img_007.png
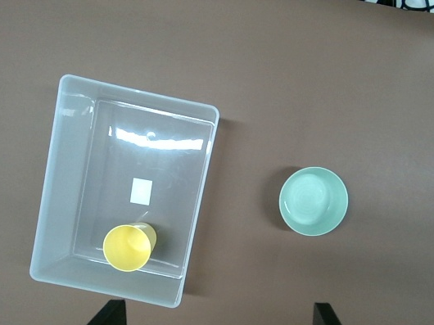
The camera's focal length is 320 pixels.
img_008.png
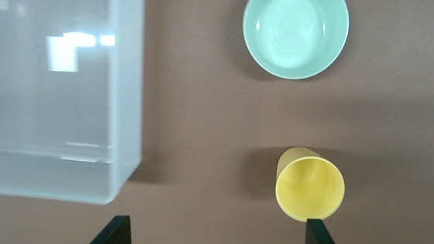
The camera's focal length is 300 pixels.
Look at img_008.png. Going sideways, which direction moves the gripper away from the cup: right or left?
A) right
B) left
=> B) left
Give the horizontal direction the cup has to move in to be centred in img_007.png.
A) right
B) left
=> A) right
